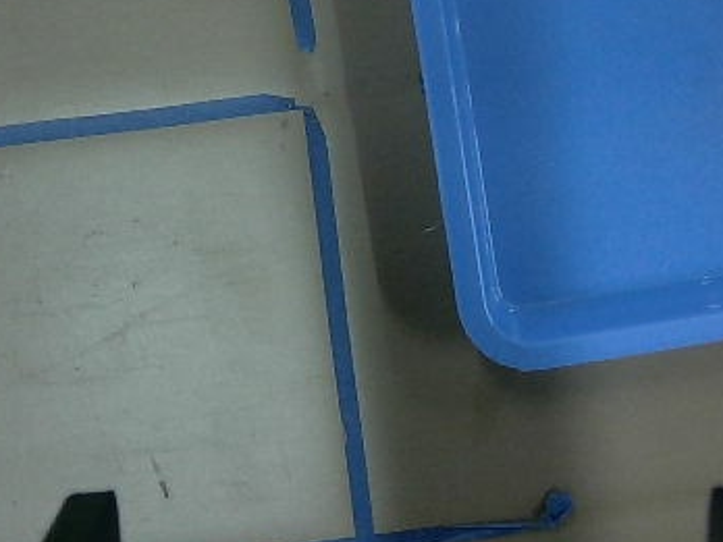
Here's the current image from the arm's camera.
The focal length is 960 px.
Operator: how far in front of the tool tip is the tray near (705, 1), along the approach
Answer in centimeters. A rough figure will do.
Robot: 34 cm.
Operator: need to line up on the tray, how much each way
Answer in centimeters. A rough figure will do.
Robot: Right by 17 cm, up by 10 cm.
